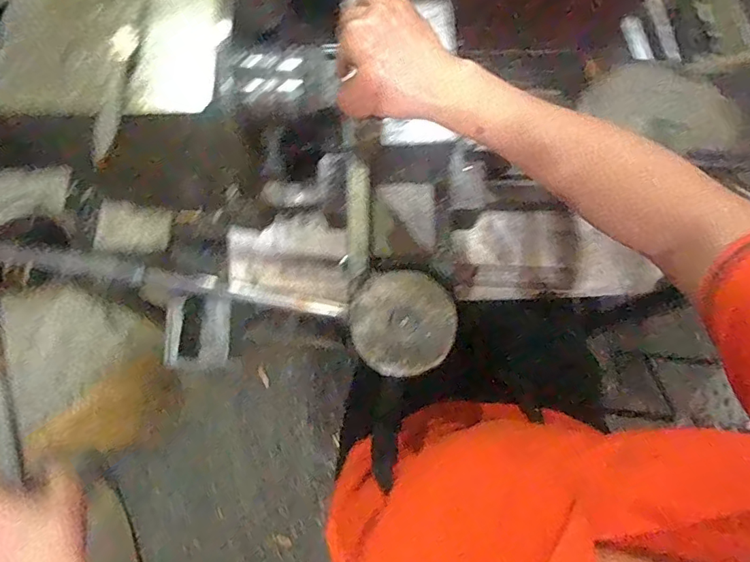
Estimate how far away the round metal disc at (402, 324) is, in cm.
47.2
